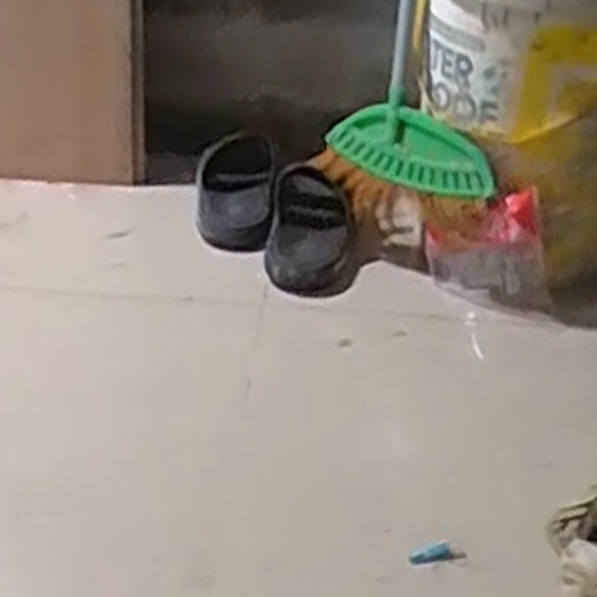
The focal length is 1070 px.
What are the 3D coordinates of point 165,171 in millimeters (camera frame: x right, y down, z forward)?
(-195, -187, 1603)

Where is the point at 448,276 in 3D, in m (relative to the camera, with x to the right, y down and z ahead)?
(0.175, -0.026, 1.250)

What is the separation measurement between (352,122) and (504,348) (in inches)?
13.55

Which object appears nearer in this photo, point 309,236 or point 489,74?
point 489,74

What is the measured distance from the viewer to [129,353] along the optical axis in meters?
1.139

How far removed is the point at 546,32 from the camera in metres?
1.108

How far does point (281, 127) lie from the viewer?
4.950ft

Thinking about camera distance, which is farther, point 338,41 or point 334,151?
point 338,41

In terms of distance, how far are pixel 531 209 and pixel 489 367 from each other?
0.611 ft

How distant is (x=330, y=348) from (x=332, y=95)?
470 millimetres

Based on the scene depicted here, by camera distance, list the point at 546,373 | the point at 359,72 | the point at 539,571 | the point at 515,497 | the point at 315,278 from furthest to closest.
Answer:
the point at 359,72 → the point at 315,278 → the point at 546,373 → the point at 515,497 → the point at 539,571

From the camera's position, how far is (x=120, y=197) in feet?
4.699

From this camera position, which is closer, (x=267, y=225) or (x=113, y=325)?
(x=113, y=325)

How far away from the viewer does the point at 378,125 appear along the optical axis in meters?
1.270

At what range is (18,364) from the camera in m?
1.108

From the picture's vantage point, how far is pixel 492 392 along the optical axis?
3.591 ft

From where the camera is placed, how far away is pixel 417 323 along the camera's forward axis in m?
1.196

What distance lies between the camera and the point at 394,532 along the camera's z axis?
89.3 centimetres

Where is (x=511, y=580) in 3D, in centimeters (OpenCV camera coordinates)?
(17.2, 22.7, 84.8)

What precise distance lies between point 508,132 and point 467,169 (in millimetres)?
66

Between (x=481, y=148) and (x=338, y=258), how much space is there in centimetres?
24.4

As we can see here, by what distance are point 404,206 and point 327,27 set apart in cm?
29.4

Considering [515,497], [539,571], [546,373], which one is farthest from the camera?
[546,373]
